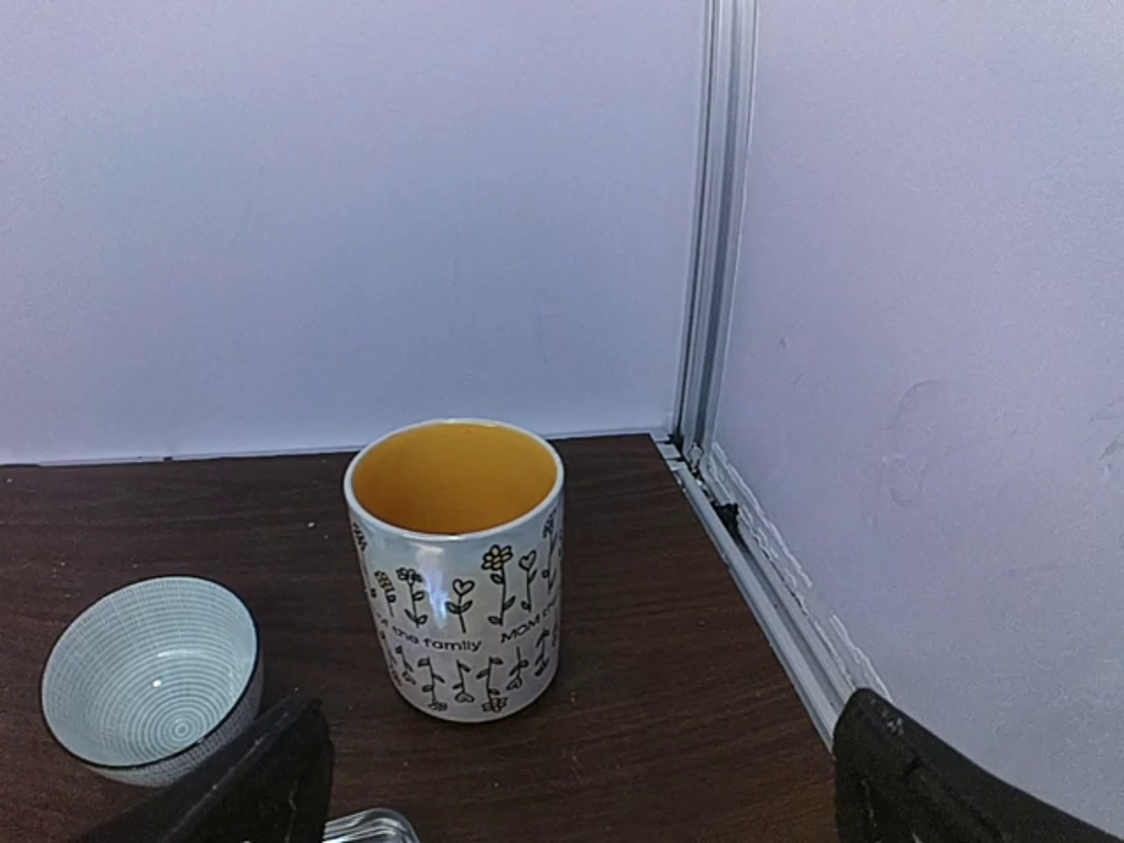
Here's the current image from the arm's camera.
Prompt: left or right: which way does the mug go to reach the bowl at pixel [150, 675]?
a: right
b: left
Response: b

Prompt: Is the mug small enough across to fit between gripper fingers set to 10 centimeters?
a: No
b: Yes
Response: b

